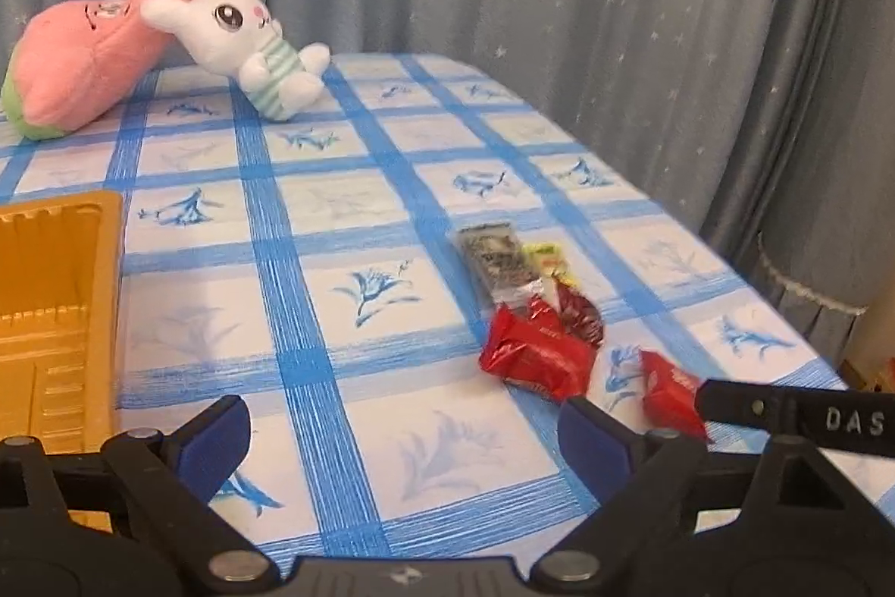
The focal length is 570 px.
How about the dark red packet seen at (548, 362), does it exceed 70mm across? True or false? -> False
What is the distance between the camera and the dark red packet seen at (548, 362)? (Unit: mm) A rough figure will do. -> I'd say 282mm.
What is the true length of the dark red packet seen at (548, 362), not its size in pixels? (Unit: mm) A rough figure will do. -> around 59mm
what is distance of the pink plush seen at (85, 51) to the camera
(Unit: mm) A rough figure will do. -> 444mm, roughly.
please estimate depth for the white rabbit plush seen at (228, 30)
(Unit: mm) A rough figure will do. -> Roughly 468mm from the viewpoint.
